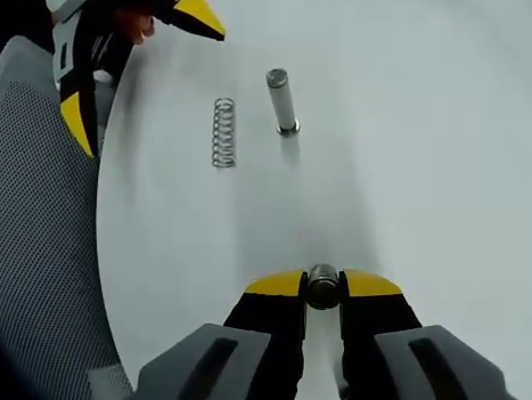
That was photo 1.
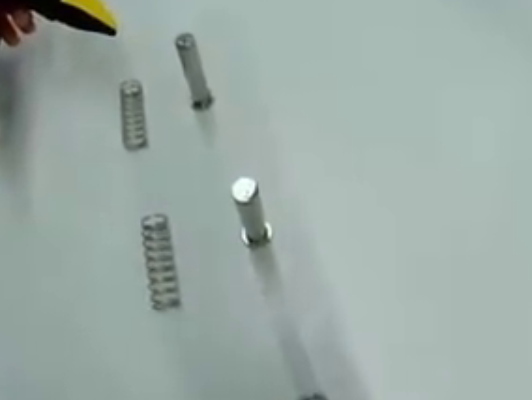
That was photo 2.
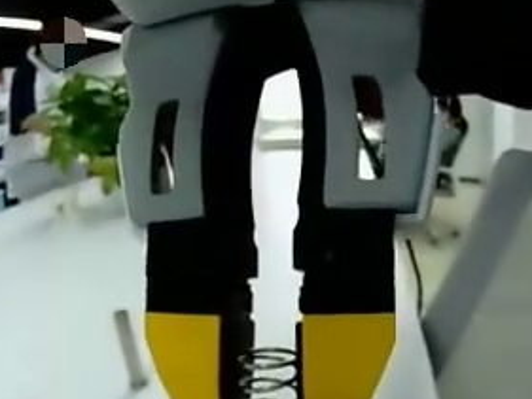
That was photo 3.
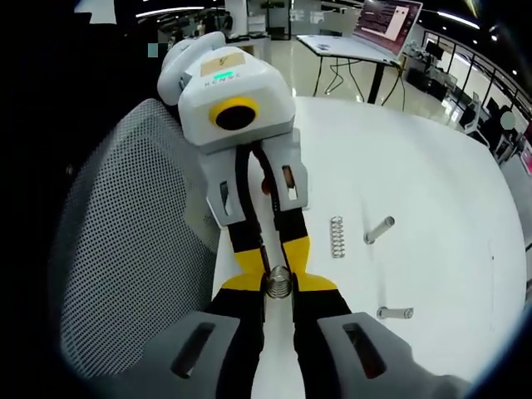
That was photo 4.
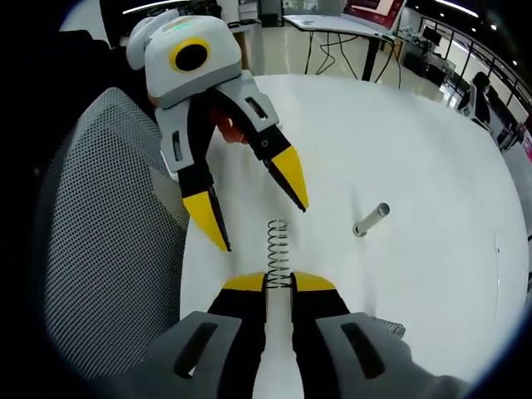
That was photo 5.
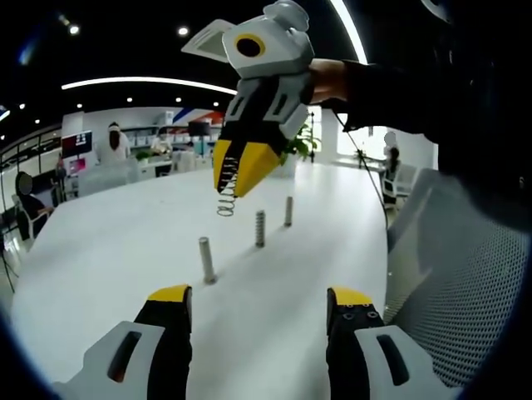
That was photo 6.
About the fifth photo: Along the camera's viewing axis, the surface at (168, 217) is 0.20 m out.
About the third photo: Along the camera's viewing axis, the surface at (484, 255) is 0.28 m out.
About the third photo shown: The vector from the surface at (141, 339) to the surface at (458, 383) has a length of 0.26 m.
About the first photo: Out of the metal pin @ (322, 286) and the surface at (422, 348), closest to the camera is the surface at (422, 348).
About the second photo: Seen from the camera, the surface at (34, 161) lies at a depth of 0.26 m.
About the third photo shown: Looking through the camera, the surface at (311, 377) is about 0.08 m away.
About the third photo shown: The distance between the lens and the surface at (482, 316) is 0.26 m.
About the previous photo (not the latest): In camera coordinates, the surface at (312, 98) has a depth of 0.30 m.
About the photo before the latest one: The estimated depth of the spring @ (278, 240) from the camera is 0.18 m.
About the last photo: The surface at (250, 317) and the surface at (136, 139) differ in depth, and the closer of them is the surface at (250, 317).
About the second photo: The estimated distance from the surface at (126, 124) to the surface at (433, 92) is 0.22 m.
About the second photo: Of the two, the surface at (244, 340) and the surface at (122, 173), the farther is the surface at (122, 173).
